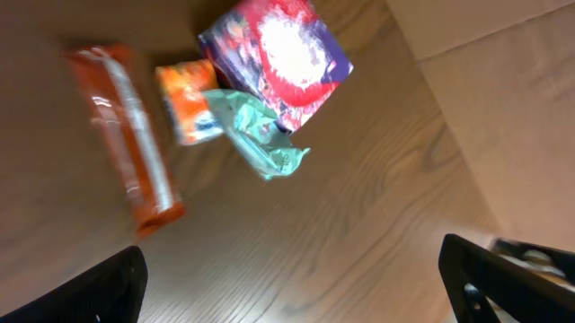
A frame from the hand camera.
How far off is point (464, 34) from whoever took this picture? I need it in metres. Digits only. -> 0.396
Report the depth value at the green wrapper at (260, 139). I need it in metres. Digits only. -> 0.284
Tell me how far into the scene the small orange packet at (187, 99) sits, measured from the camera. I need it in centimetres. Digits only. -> 27.9
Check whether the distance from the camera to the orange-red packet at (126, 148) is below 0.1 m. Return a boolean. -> False
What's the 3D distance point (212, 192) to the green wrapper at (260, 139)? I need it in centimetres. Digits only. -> 8.6
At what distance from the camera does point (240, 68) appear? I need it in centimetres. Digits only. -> 27.9
